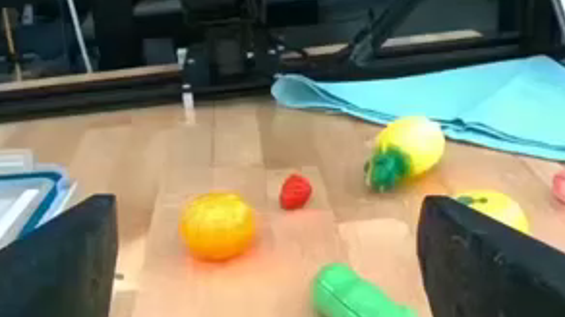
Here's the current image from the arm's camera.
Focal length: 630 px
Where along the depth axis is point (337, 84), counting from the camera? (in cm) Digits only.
70.5
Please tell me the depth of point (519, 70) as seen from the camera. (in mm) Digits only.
703
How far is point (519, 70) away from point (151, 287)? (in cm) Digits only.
48.4
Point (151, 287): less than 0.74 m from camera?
Yes.
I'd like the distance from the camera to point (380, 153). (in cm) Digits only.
50.5
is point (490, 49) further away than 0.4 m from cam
Yes.
